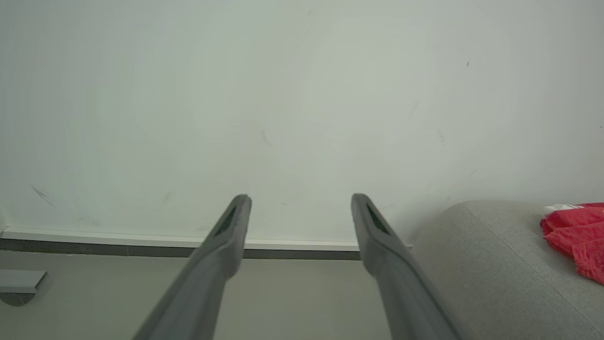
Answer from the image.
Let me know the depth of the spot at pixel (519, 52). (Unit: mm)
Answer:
The camera is 549 mm from the spot at pixel (519, 52).
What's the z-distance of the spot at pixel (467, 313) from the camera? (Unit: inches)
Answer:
About 18.4 in from the camera.
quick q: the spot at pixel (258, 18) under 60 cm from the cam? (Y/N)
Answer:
Y.
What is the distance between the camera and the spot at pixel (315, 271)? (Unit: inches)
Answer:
I'd say 28.2 in.
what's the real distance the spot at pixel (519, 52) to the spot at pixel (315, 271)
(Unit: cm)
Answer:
I get 73.3 cm.
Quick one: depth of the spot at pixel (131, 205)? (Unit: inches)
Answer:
Its depth is about 21.9 in.
